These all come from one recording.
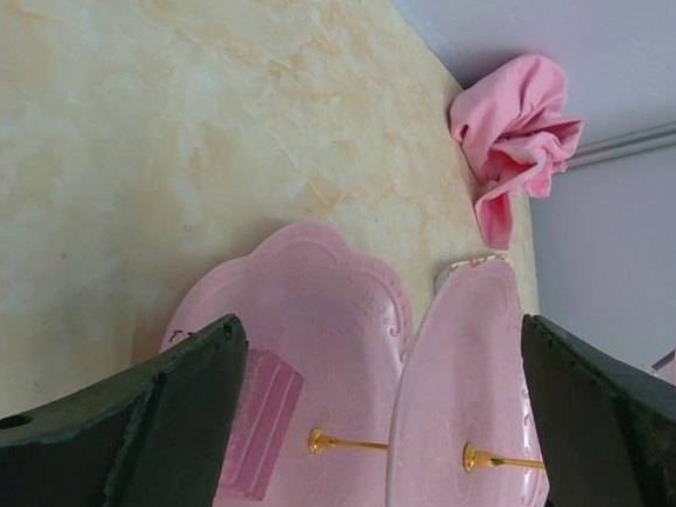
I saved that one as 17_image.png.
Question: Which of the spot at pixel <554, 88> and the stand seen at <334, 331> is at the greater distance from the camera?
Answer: spot at pixel <554, 88>

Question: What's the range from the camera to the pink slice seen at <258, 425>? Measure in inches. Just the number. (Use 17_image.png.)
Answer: 9.5

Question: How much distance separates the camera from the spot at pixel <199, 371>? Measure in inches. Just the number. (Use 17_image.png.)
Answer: 4.5

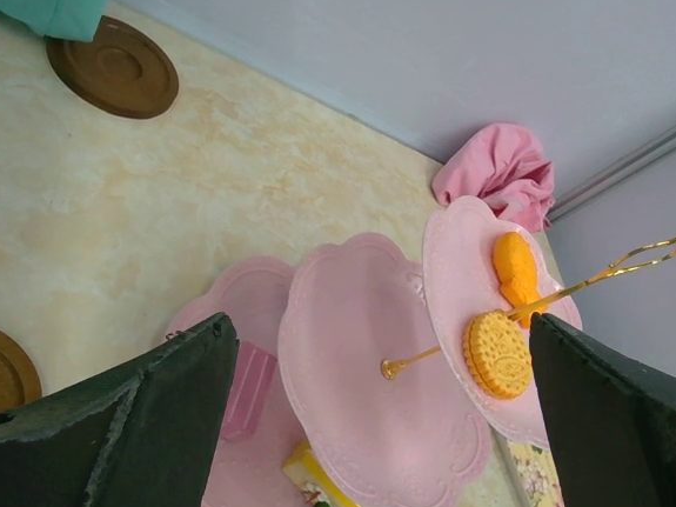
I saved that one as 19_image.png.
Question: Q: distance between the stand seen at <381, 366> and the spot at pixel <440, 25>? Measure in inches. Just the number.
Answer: 18.2

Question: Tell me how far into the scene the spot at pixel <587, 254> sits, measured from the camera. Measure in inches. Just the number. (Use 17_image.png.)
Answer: 32.0

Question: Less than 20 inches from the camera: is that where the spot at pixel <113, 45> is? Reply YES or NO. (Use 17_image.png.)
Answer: YES

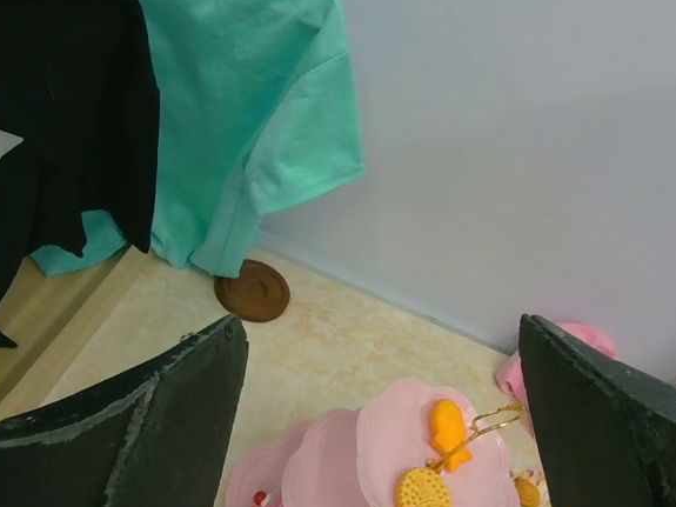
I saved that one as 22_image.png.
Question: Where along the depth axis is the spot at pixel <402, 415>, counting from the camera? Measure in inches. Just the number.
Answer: 17.2

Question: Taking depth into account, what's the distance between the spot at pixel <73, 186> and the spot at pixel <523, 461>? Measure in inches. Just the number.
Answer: 27.1

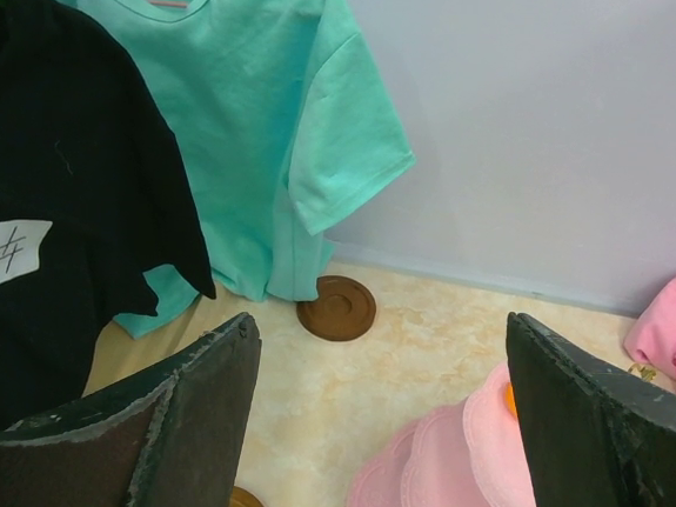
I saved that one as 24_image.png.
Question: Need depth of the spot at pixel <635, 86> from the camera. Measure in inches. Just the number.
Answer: 22.7

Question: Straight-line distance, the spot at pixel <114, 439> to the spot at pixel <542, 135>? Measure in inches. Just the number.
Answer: 26.0

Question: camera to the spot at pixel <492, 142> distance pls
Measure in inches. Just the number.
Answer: 25.8

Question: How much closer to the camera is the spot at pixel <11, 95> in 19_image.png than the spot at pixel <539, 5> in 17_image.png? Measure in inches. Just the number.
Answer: 5.6

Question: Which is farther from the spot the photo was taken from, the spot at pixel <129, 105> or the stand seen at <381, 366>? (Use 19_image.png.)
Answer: spot at pixel <129, 105>

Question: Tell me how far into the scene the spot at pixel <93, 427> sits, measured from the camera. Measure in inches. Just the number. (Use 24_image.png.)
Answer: 2.9

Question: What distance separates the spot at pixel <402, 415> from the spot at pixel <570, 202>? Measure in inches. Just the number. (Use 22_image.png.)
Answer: 18.5

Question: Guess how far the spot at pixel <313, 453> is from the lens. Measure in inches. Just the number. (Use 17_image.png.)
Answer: 12.1

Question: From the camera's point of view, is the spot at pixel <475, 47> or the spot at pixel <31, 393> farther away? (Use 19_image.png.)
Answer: spot at pixel <475, 47>

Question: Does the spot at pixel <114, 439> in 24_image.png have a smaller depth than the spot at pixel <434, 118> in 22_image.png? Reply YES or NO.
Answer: YES

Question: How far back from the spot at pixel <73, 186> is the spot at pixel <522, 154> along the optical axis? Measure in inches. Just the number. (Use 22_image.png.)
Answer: 8.0

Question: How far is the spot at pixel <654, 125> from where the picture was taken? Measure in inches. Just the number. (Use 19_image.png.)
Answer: 32.2

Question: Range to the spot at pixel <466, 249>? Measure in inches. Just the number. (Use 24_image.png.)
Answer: 30.5

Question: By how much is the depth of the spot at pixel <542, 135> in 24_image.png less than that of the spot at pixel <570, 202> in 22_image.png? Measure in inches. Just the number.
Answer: 3.9

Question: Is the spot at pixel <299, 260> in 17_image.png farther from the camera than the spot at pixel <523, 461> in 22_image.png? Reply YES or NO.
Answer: NO

